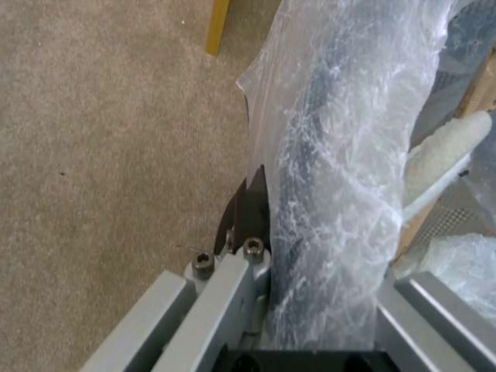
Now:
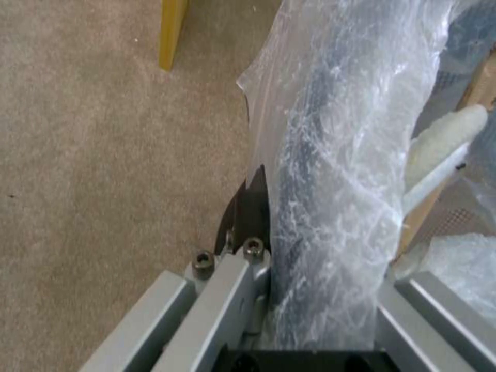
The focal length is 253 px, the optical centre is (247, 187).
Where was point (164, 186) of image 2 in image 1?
[211, 176]
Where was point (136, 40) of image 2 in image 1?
[182, 22]
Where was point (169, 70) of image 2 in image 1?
[216, 55]
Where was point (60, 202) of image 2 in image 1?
[109, 184]
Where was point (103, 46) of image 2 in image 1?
[151, 26]
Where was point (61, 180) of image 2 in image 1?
[110, 161]
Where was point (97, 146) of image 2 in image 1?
[145, 129]
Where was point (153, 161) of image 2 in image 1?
[200, 149]
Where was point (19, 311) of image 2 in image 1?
[70, 293]
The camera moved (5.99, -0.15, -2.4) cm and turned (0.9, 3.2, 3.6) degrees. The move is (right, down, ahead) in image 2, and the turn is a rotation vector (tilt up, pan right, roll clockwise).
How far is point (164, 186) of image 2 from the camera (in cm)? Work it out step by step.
Match in image 1: (211, 176)
Lens distortion: small
Without the rotation = (211, 176) rotated by (-0.9, -3.2, -3.6) degrees = (196, 183)
Parallax in x = 196 − 164 = 32 px
Pixels from centre = 196 − 247 = -51 px
Depth = (focal length × move right − pixels from centre × move ahead) / parallax = (253 × 5.99 − (-51) × (-2.4)) / 32 = (1515.47 − 122.4) / 32 = 1393.07 / 32 = 43.5 cm
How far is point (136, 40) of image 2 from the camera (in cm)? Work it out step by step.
Match in image 1: (182, 22)
Lens distortion: small, but non-square pixels can throw off triangulation
Depth by eye ≈ 52.1 cm
